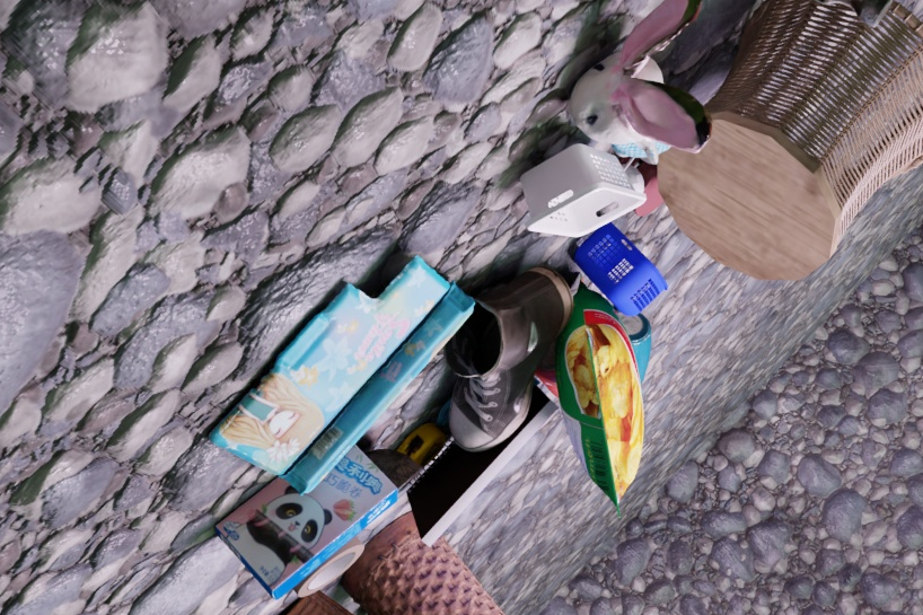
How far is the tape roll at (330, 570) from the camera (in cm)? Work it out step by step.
Endpoints: (298, 597), (364, 541)
Real size ~ 10.0 cm
Size in the image = sqrt((364 - 298)**2 + (597 - 541)**2) = 87 px
Focal length ~ 1040 px
Depth = focal length * real size / size in the image = 1040 * 10.0 / 87 = 119.5 cm
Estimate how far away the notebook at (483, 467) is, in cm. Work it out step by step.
Endpoints: (542, 393), (417, 525)
Real size ~ 21.3 cm
Size in the image = sqrt((542 - 417)**2 + (525 - 393)**2) = 182 px
Depth = focal length * real size / size in the image = 1040 * 21.3 / 182 = 121.7 cm
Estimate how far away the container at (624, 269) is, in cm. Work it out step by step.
Endpoints: (586, 237), (649, 303)
Real size ~ 10.3 cm
Size in the image = sqrt((649 - 586)**2 + (303 - 237)**2) = 91 px
Depth = focal length * real size / size in the image = 1040 * 10.3 / 91 = 117.7 cm
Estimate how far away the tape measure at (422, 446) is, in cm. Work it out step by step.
Endpoints: (438, 425), (409, 459)
Real size ~ 5.1 cm
Size in the image = sqrt((438 - 409)**2 + (459 - 425)**2) = 45 px
Depth = focal length * real size / size in the image = 1040 * 5.1 / 45 = 117.9 cm
